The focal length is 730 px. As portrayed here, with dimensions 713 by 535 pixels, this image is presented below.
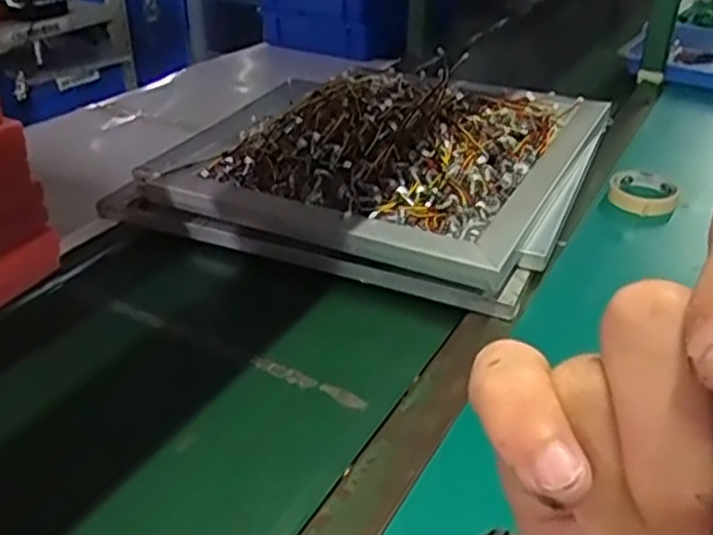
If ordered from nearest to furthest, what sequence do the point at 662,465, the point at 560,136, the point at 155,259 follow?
the point at 662,465, the point at 155,259, the point at 560,136

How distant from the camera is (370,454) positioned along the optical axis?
566mm

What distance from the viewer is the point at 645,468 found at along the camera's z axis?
119mm

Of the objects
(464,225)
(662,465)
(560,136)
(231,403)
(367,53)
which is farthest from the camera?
(367,53)

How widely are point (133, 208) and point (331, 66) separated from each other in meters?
0.819

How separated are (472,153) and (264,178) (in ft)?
0.803

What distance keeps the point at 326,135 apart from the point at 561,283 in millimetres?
351

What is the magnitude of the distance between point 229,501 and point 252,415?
0.079 m

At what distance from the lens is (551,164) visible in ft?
2.886

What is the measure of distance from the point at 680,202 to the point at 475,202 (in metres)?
0.291

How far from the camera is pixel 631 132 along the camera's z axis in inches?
52.60

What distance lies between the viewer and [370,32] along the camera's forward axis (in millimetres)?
1497

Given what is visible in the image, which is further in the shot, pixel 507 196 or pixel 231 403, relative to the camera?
pixel 507 196

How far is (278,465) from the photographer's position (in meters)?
0.593

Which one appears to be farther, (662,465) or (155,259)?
(155,259)

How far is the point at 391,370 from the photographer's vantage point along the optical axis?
31.24 inches

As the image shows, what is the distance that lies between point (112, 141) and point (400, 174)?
2.357 ft

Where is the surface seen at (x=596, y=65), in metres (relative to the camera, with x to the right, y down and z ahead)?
(0.449, -0.377, 1.361)

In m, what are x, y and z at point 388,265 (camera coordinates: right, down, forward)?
(0.033, -0.002, 0.736)

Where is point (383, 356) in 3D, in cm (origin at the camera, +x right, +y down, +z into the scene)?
(3.0, 9.7, 79.4)

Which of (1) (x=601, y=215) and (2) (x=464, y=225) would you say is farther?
(1) (x=601, y=215)

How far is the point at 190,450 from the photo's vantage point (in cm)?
59.4

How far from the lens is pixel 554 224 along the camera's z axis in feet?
2.710
